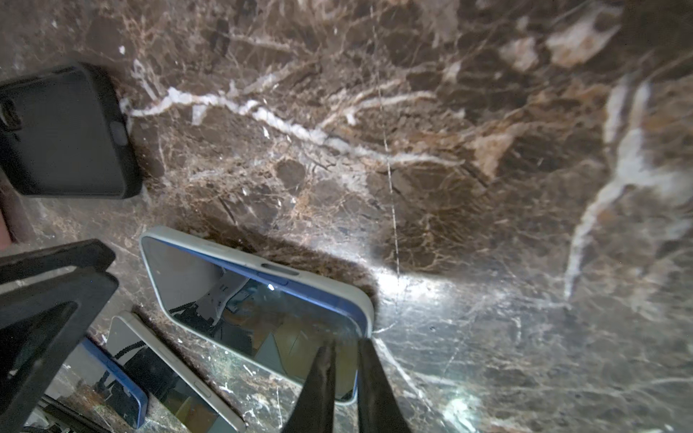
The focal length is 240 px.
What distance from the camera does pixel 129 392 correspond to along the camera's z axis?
0.822ft

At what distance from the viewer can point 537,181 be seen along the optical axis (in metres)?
0.085

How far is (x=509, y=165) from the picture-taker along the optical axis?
0.284 ft

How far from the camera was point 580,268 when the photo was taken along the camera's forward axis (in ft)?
0.292

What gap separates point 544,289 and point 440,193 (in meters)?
0.053

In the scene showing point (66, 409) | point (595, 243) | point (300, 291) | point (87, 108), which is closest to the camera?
point (595, 243)

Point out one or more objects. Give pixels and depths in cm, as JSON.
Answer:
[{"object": "blue phone", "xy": [262, 318], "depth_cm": 14.0}, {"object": "light grey phone case", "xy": [209, 249], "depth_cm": 13.6}]

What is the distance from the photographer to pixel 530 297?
3.86 inches

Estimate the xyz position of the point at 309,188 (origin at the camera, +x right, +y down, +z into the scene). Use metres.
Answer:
(-0.018, -0.012, 0.117)

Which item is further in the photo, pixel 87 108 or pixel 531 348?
pixel 87 108

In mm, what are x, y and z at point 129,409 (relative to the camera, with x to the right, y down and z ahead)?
(-238, 199, 264)

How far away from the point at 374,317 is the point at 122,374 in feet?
0.994

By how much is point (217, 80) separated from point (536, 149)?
137mm

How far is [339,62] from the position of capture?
0.095m

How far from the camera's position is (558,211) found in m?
0.086

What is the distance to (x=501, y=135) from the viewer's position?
0.085 metres

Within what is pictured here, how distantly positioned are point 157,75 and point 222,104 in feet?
0.139

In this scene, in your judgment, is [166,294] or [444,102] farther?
[166,294]
